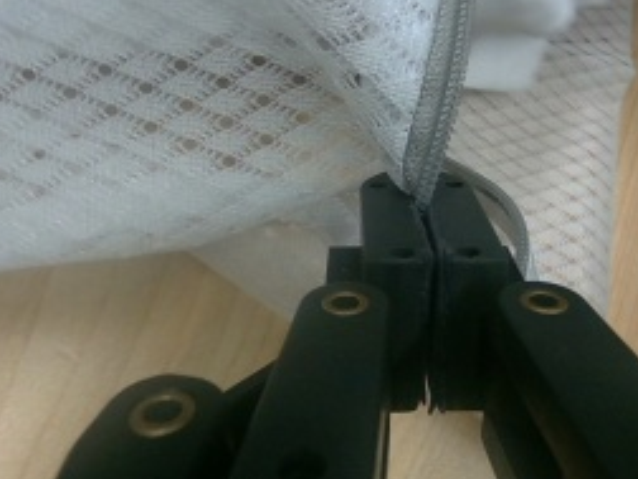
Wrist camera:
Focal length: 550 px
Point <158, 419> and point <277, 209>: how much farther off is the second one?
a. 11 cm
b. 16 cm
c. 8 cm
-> c.
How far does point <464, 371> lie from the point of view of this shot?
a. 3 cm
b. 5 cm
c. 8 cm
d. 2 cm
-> c.
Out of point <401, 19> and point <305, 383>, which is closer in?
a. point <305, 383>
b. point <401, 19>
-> a.
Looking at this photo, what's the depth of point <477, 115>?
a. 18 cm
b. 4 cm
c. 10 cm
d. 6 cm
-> a.
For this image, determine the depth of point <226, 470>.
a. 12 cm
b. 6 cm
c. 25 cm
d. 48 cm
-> b.
